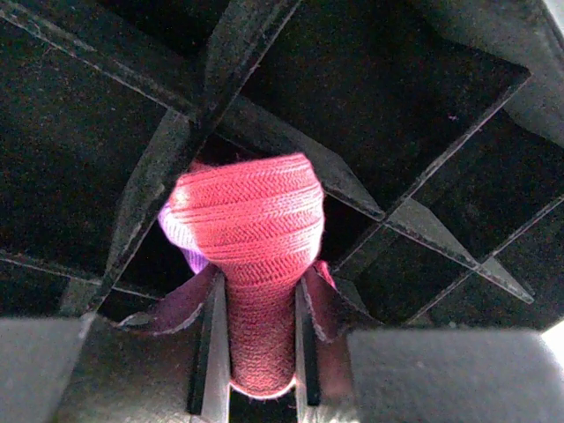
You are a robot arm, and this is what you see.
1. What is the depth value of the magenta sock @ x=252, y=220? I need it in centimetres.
9.9 cm
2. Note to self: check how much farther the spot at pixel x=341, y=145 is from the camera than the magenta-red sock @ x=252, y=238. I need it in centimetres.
8.2 cm
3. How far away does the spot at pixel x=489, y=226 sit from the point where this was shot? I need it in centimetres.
19.9 cm
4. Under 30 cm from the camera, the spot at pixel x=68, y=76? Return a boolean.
true
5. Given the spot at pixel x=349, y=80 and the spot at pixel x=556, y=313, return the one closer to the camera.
the spot at pixel x=349, y=80
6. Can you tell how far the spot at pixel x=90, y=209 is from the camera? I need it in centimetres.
15.3 cm
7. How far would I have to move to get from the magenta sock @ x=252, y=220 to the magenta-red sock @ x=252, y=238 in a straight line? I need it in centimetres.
0.5 cm
